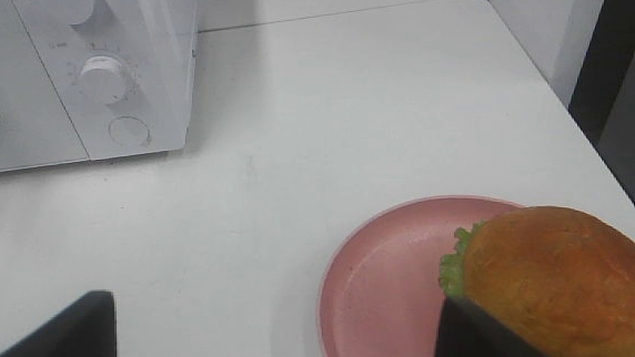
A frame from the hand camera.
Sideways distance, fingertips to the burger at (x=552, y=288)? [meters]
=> 0.134 meters right
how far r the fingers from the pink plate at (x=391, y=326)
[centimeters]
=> 27.7 centimeters
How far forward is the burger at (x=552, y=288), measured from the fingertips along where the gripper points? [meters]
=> 0.132 meters
